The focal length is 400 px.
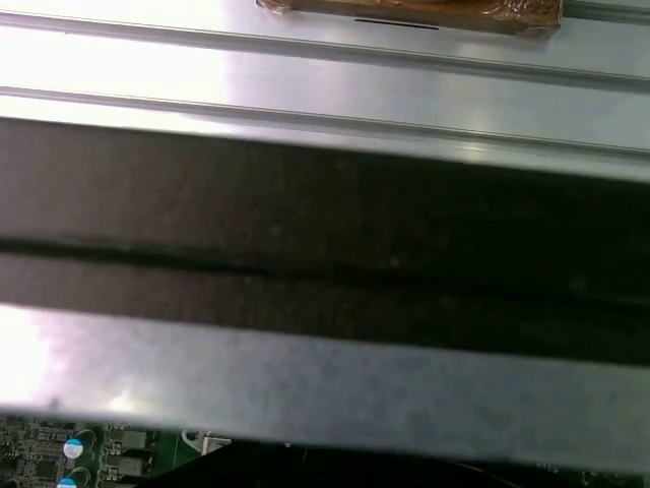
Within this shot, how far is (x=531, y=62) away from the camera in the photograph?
21.2 centimetres

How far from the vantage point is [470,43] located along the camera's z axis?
21.2 centimetres

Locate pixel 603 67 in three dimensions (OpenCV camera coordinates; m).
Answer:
(0.150, -0.097, 0.213)

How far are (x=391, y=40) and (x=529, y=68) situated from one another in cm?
7.5

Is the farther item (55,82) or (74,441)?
(55,82)

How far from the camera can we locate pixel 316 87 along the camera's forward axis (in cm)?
20.9

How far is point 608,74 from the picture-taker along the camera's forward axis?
212 millimetres

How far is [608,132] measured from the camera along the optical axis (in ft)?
0.69

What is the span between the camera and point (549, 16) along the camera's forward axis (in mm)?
205

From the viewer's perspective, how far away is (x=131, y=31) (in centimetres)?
20.9

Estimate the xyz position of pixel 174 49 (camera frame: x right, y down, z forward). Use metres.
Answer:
(-0.078, -0.104, 0.209)

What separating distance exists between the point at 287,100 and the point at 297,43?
1.22 inches

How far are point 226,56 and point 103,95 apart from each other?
0.07 meters

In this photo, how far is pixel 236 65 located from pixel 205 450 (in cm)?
18.4

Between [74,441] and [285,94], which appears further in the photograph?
[285,94]

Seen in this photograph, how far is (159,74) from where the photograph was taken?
208mm
